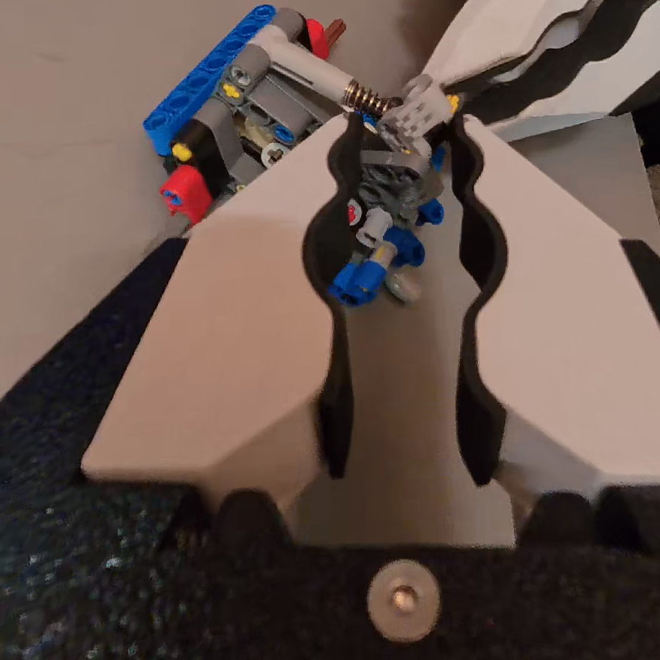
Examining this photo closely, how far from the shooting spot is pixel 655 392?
0.071 metres

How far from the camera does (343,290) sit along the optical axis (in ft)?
0.559

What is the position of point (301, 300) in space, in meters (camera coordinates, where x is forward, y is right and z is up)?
(0.087, -0.004, 0.005)

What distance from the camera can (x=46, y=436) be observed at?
76mm

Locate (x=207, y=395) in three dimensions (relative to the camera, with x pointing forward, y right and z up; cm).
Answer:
(7.8, -1.4, -0.7)

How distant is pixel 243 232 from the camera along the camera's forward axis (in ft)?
0.325

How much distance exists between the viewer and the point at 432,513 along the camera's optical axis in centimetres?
18.1

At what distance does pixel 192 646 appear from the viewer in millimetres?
56

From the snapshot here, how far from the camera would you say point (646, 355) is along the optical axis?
0.247 feet

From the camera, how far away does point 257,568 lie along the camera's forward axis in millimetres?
60

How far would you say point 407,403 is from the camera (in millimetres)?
184
